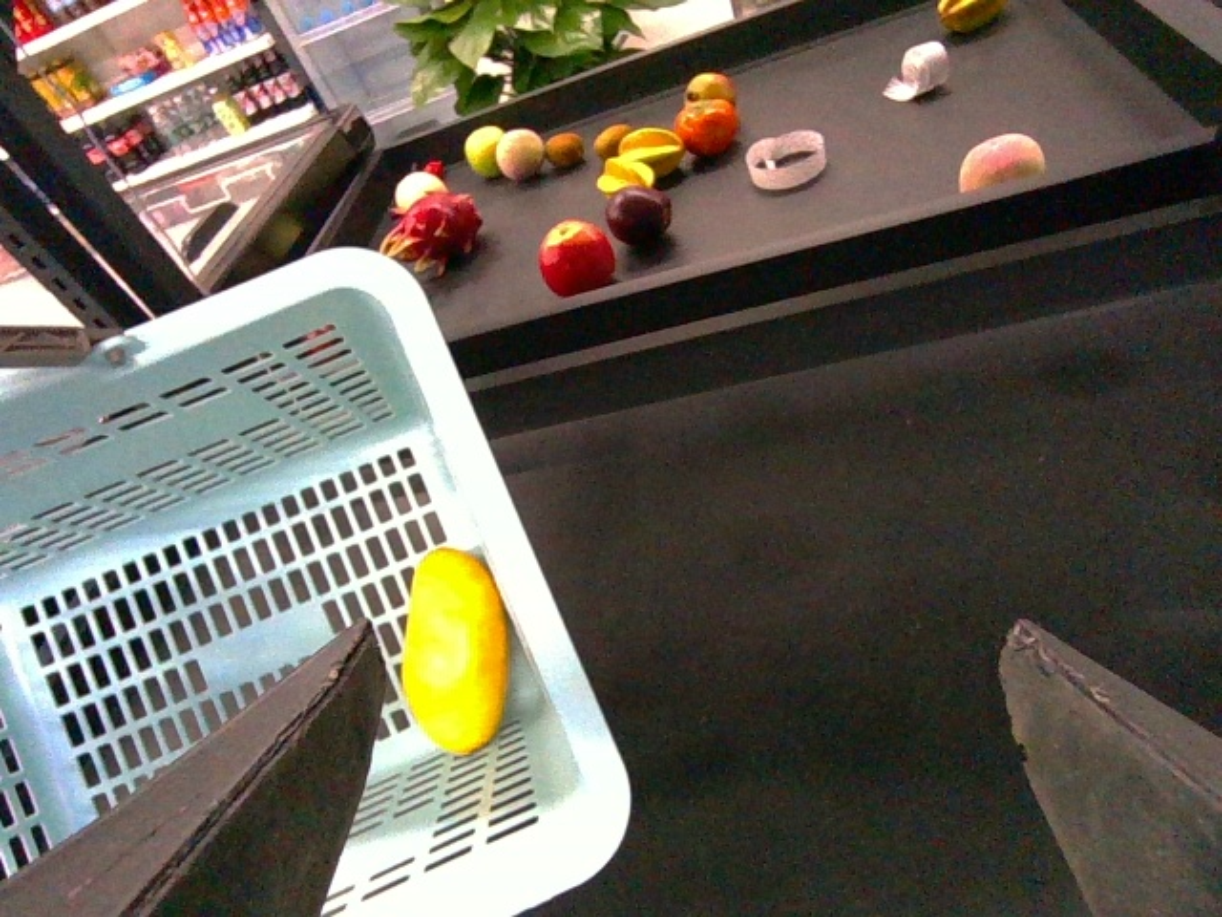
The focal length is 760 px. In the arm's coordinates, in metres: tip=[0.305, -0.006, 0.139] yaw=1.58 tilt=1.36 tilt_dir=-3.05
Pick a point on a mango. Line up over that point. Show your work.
Mango: pixel (455, 652)
Spot straight below the gripper: below the image
Offset right in the image ≈ -0.192 m
Offset up in the image ≈ 0.186 m
Image right, in the arm's axes = (cos(yaw), sin(yaw)) = (cos(1.58), sin(1.58)) = (-0.009, 1.000)
Image up, in the arm's axes = (-sin(yaw), cos(yaw)) = (-1.000, -0.009)
Move = offset right × image right + offset up × image up = -0.192 × (-0.009, 1.000) + 0.186 × (-1.000, -0.009) = (-0.184, -0.194) m
Target = tip + move = (0.305, -0.006) + (-0.184, -0.194) = (0.121, -0.200) m
Distance to move = √((-0.184)² + (-0.194)²) = 0.267 m
Lined up to begin with (within 0.02 m)? 0.267 ≥ 0.02, so no
